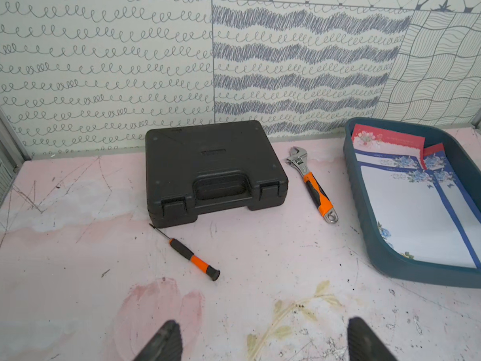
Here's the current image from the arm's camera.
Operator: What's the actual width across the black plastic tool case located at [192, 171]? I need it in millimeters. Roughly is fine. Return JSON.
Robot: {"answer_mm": 222}
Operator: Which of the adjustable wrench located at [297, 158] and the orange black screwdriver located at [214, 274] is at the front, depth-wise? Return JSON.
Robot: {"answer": "orange black screwdriver"}
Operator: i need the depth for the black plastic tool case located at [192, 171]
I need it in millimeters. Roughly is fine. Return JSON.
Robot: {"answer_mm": 438}
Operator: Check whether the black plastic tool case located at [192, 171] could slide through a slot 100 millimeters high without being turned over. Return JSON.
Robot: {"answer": true}
